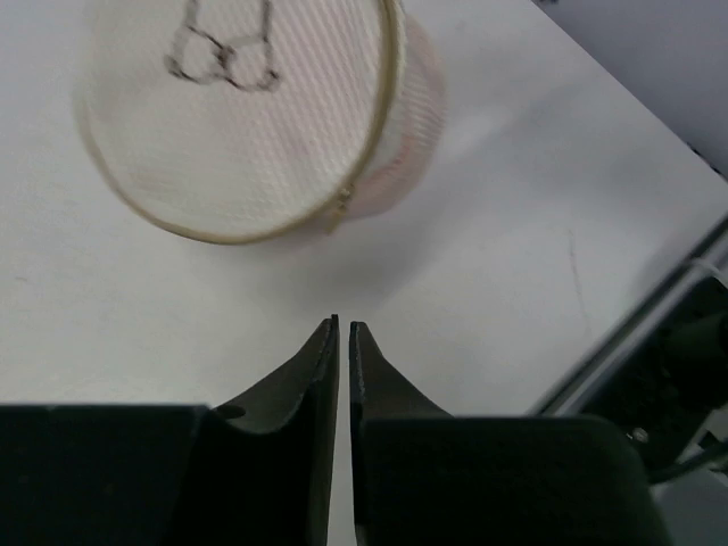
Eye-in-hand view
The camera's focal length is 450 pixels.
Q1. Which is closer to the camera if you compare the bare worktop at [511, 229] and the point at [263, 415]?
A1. The point at [263, 415].

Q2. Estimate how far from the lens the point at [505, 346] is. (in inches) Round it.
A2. ~14 in.

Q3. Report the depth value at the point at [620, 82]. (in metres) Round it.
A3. ~0.55 m.

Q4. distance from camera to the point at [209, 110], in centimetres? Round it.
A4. ~21 cm.

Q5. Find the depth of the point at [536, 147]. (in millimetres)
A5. ~438 mm.

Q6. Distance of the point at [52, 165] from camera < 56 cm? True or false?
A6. True.

